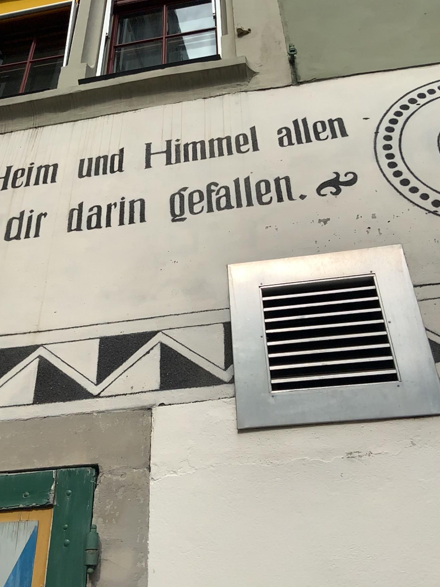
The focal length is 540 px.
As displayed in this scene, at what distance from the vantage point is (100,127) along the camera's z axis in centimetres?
229

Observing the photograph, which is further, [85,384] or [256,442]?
[85,384]

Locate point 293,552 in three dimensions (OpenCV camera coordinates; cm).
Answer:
(18, 64, 132)

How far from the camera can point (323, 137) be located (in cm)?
202

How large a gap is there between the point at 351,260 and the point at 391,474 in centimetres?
66

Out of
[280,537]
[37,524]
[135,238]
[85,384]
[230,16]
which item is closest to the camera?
[280,537]

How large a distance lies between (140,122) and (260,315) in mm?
1077

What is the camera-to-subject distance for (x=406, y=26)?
7.44ft

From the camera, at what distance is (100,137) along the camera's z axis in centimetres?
225

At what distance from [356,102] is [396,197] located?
507mm

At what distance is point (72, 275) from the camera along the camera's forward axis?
6.17 ft

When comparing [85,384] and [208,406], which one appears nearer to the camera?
[208,406]

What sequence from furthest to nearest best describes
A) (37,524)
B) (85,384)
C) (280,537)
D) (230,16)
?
1. (230,16)
2. (85,384)
3. (37,524)
4. (280,537)

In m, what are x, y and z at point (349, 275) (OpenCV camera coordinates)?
(0.41, -0.06, 1.72)

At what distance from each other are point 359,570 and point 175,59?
2522 mm

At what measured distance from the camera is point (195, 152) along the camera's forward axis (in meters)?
2.09

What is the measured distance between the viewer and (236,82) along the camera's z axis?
2280 millimetres

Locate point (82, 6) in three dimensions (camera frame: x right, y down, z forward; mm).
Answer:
(-734, -1531, 2854)

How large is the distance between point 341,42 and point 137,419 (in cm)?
178

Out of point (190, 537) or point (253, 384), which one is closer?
point (190, 537)

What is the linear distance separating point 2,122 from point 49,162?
399mm

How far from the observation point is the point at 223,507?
4.60 feet

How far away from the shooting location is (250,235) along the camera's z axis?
184 cm
